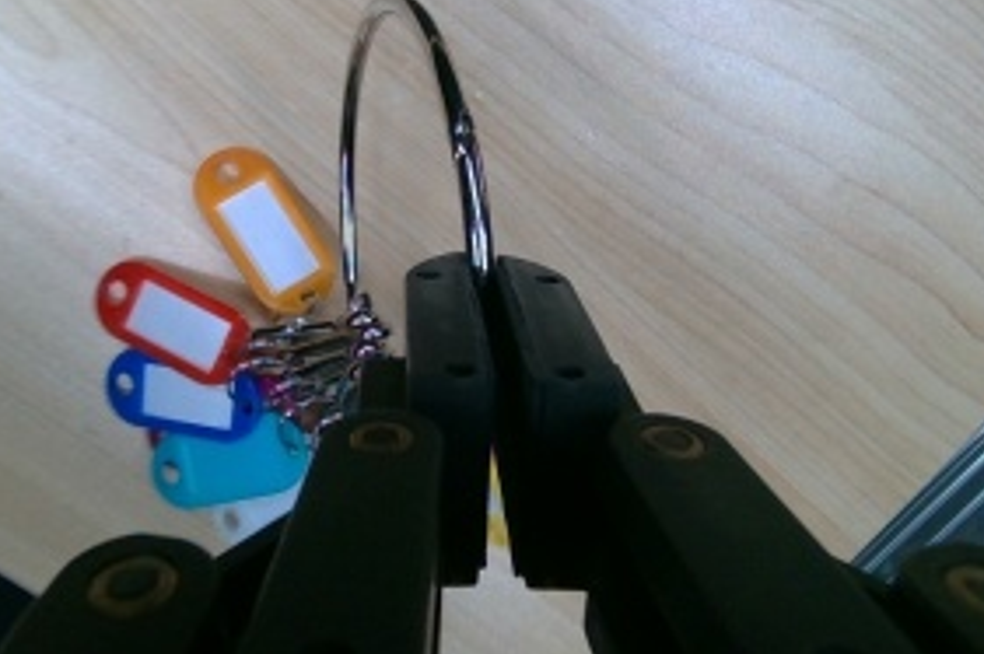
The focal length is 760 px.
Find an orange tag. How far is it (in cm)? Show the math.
Pixel: (246, 197)
Endpoints: (218, 155), (314, 302)
Apparent size = √((314 - 218)² + (302 - 155)²) = 176 px
Real size ≈ 4.6 cm
Depth = focal length · real size / apparent size = 760 · 4.6 / 176 = 19.9 cm
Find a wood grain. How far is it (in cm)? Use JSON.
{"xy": [814, 75], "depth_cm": 20.6}
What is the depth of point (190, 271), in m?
0.21
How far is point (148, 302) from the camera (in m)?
0.20
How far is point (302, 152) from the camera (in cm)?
20.1
